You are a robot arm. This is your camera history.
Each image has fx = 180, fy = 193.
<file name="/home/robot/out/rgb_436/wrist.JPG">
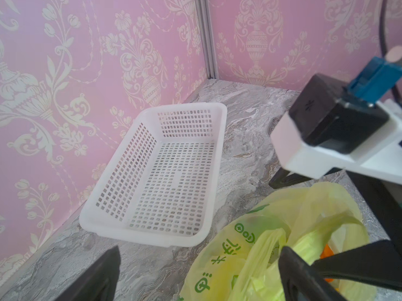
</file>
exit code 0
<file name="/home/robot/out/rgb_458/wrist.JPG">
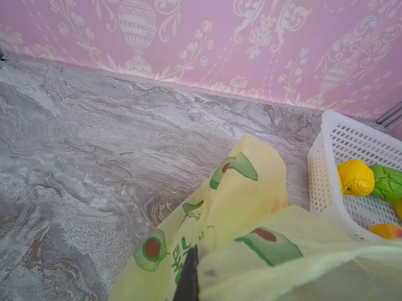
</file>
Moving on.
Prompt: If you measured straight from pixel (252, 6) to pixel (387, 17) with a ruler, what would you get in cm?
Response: 32.0 cm

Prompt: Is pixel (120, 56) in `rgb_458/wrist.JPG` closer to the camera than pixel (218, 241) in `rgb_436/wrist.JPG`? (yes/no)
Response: No

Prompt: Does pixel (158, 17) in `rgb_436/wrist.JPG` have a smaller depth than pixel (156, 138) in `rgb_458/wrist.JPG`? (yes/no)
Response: No

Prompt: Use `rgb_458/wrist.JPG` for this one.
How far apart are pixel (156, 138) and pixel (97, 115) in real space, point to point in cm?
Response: 12.5 cm

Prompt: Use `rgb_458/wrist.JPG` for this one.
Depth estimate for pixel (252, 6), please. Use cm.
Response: 39.6 cm

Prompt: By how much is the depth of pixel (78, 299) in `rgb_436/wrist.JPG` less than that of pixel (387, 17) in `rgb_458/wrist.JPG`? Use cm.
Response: 36.9 cm

